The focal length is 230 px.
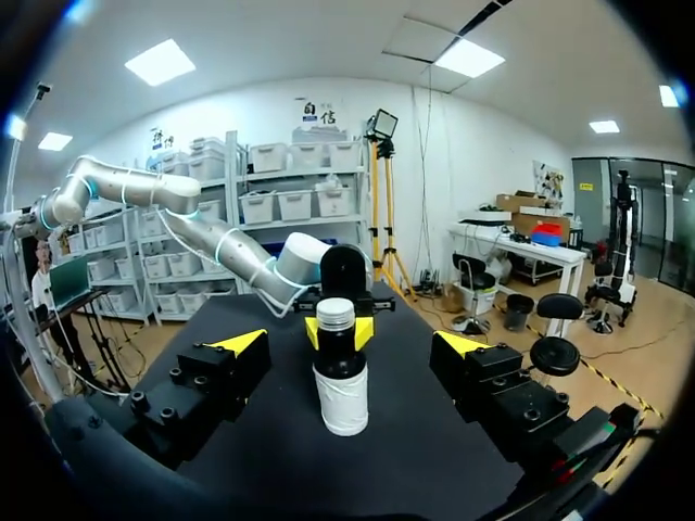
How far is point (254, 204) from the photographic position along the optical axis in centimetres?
167.4

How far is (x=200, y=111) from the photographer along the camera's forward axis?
1.788 meters

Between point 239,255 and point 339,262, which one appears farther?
point 239,255

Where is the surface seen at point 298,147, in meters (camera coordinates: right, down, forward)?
(-0.469, -0.952, 1.743)

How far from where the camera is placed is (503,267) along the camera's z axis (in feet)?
8.434

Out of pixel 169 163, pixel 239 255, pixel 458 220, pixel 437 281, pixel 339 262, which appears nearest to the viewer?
pixel 339 262

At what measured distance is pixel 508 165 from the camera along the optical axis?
2.601 meters

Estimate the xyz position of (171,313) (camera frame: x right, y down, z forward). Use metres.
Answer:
(-1.792, 0.532, 1.678)

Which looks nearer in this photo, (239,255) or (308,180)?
(239,255)

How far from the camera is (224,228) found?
49.5cm

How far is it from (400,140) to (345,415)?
103.26 inches

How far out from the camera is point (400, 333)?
0.522 metres

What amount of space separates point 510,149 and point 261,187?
11.346 feet

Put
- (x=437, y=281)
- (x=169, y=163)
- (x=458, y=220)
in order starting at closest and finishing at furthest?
(x=169, y=163), (x=458, y=220), (x=437, y=281)

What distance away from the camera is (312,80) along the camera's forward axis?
1970mm

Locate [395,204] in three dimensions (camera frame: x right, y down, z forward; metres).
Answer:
(0.469, -0.602, 2.449)

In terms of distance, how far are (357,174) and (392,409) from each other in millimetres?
2109

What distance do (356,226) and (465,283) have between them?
1.180 metres

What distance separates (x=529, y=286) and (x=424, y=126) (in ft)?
8.240

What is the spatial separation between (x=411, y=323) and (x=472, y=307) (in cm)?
160.6

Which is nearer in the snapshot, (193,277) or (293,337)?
(293,337)

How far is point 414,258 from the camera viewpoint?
263.8 cm

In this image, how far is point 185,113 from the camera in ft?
5.703
